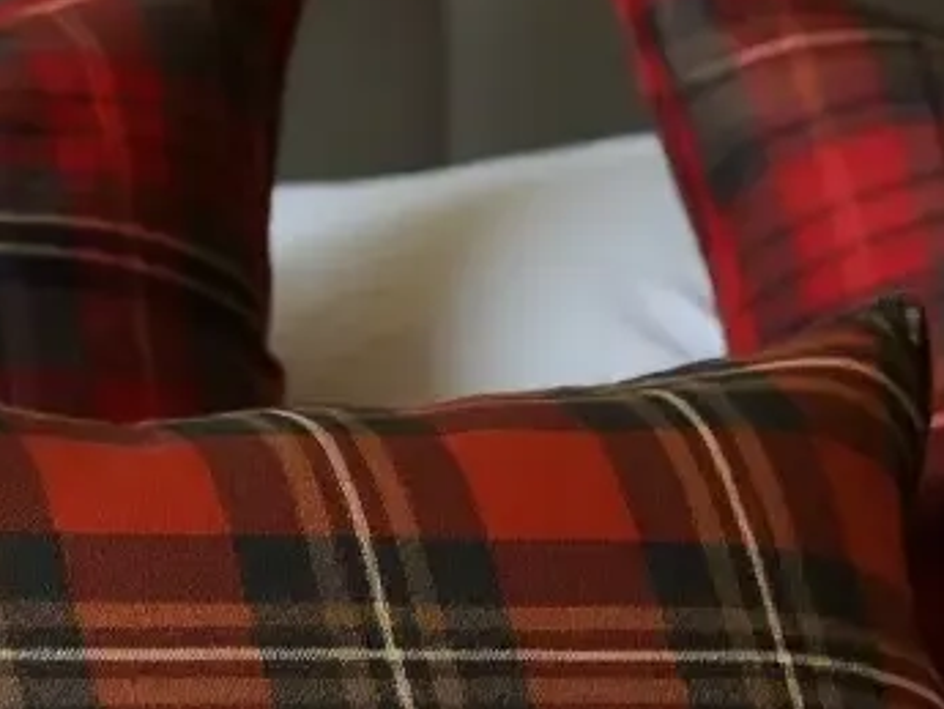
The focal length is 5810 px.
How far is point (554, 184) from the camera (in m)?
2.452
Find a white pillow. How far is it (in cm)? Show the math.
Pixel: (488, 277)
Edge pixels: (274, 299), (701, 255)
Span in the image = √((701 - 274)² + (299 - 255)²) = 429 px
Physical span ≈ 17.6 cm
Distance from the camera = focal length · physical span / span in the image = 5810 · 17.6 / 429 = 238.4 cm
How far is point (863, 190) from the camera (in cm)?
226.0
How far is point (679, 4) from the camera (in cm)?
230.5
